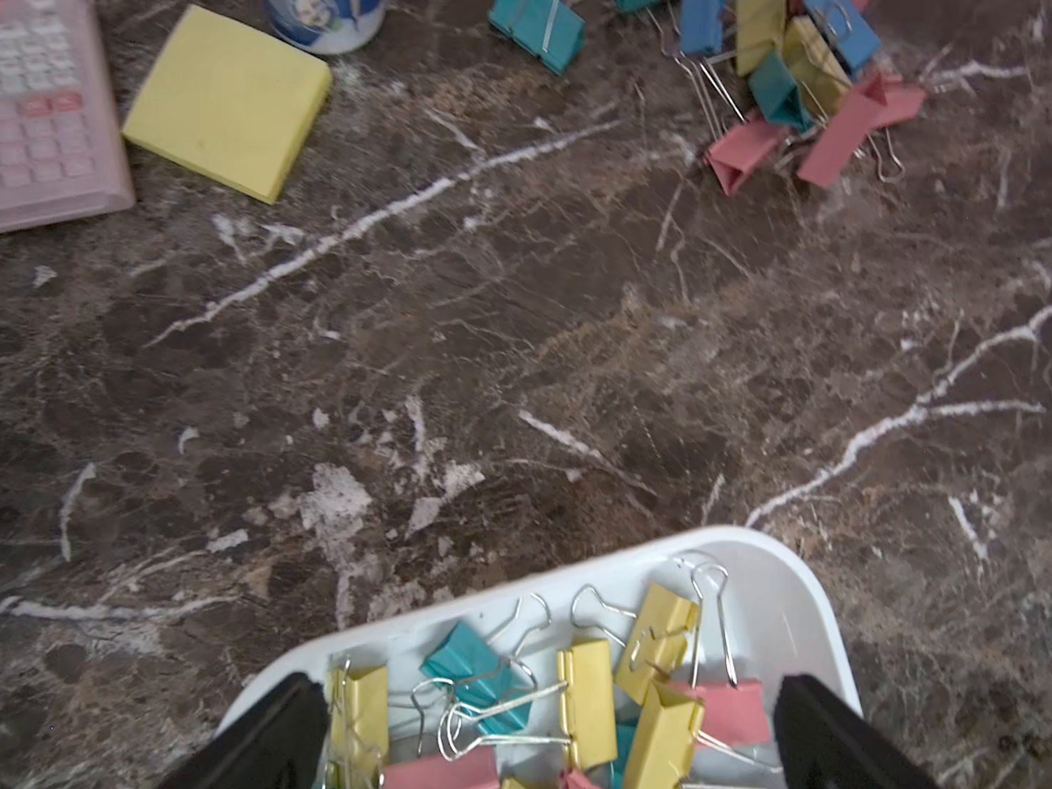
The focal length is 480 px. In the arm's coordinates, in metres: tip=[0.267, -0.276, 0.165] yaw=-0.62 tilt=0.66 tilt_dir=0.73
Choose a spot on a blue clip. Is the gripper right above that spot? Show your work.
Blue clip: at (543, 33)
Going straight down, the gripper lands at: (501, 587)
Gap right in the image ≈ 0.020 m
Gap up in the image ≈ 0.283 m
Image right, in the arm's axes = (cos(yaw), sin(yaw)) = (cos(-0.62), sin(-0.62)) = (0.814, -0.581)
Image up, in the arm's axes = (-sin(yaw), cos(yaw)) = (0.581, 0.814)
Move = gap right × image right + gap up × image up = 0.020 × (0.814, -0.581) + 0.283 × (0.581, 0.814) = (0.181, 0.219) m
New position = tip + move = (0.267, -0.276) + (0.181, 0.219) = (0.448, -0.057) m
Length of the move = √(0.181² + 0.219²) = 0.284 m
Lined up (within 0.02 m)? 0.284 ≥ 0.02, so no
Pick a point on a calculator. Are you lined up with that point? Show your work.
Calculator: at (19, 150)
Going straight down, the gripper lands at: (501, 587)
Gap right in the image ≈ -0.225 m
Gap up in the image ≈ 0.192 m
Image right, in the arm's axes = (cos(yaw), sin(yaw)) = (cos(-0.62), sin(-0.62)) = (0.814, -0.581)
Image up, in the arm's axes = (-sin(yaw), cos(yaw)) = (0.581, 0.814)
Move = gap right × image right + gap up × image up = -0.225 × (0.814, -0.581) + 0.192 × (0.581, 0.814) = (-0.072, 0.287) m
New position = tip + move = (0.267, -0.276) + (-0.072, 0.287) = (0.195, 0.011) m
Length of the move = √((-0.072)² + 0.287²) = 0.296 m
Lined up (within 0.02 m)? 0.296 ≥ 0.02, so no
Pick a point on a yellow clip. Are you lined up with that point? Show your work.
Yellow clip: at (672, 715)
Going straight down, the gripper lands at: (501, 587)
Gap right in the image ≈ 0.073 m
Gap up in the image ≈ -0.049 m
Image right, in the arm's axes = (cos(yaw), sin(yaw)) = (cos(-0.62), sin(-0.62)) = (0.814, -0.581)
Image up, in the arm's axes = (-sin(yaw), cos(yaw)) = (0.581, 0.814)
Move = gap right × image right + gap up × image up = 0.073 × (0.814, -0.581) + (-0.049) × (0.581, 0.814) = (0.031, -0.082) m
New position = tip + move = (0.267, -0.276) + (0.031, -0.082) = (0.298, -0.358) m
Length of the move = √(0.031² + (-0.082)²) = 0.088 m
Lined up (within 0.02 m)? 0.088 ≥ 0.02, so no
